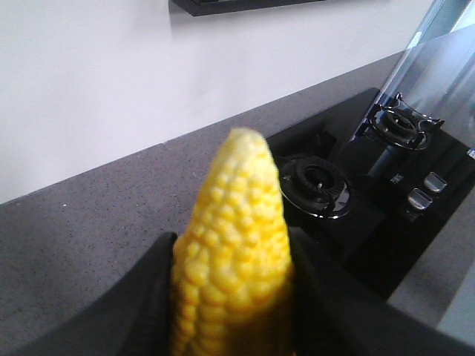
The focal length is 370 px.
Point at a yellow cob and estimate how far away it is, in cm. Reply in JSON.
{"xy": [233, 268], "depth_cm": 9.3}
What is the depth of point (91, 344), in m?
0.063
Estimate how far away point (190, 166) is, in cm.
75.4
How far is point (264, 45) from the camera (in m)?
0.826
